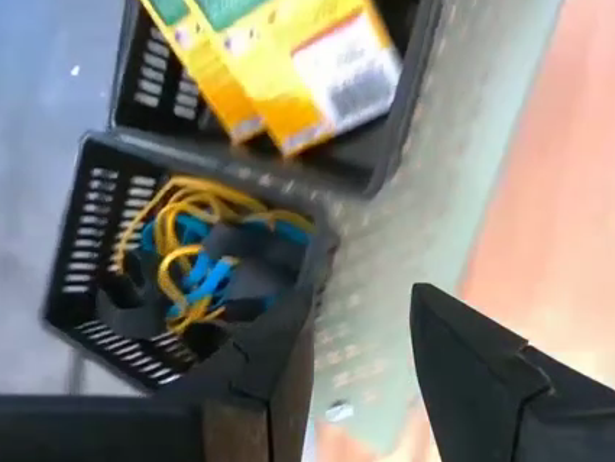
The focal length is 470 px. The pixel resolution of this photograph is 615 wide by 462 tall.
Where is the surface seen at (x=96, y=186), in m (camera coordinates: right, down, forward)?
(-0.119, -0.025, 0.267)

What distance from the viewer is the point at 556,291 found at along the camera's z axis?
32.0 centimetres

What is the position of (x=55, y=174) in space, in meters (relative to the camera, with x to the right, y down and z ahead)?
(-1.039, -0.234, 1.945)

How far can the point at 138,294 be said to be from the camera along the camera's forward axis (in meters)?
0.293

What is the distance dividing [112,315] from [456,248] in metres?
0.203

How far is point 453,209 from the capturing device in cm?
20.6

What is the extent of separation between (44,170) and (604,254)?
2.143 meters

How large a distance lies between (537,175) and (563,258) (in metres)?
0.060

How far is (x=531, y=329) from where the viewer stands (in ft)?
1.076

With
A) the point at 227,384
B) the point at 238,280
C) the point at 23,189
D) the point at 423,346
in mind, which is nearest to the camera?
the point at 227,384

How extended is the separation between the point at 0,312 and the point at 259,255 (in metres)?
2.360

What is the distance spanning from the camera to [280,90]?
0.216 m

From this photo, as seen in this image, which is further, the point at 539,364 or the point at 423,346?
the point at 423,346

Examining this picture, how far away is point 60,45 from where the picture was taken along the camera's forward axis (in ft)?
6.383

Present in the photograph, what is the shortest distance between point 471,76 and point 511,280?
18.4 cm

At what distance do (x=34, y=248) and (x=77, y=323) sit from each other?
1998 mm

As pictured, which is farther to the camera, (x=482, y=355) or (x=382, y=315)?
(x=382, y=315)

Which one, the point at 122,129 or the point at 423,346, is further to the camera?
the point at 122,129

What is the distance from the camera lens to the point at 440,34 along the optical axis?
8.22 inches

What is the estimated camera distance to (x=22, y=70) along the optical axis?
2068mm

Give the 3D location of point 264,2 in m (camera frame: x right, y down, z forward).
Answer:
(-0.018, -0.096, 0.195)

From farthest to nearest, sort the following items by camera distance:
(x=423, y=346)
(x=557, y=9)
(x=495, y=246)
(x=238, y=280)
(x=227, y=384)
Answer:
1. (x=495, y=246)
2. (x=238, y=280)
3. (x=557, y=9)
4. (x=423, y=346)
5. (x=227, y=384)

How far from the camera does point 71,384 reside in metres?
1.886
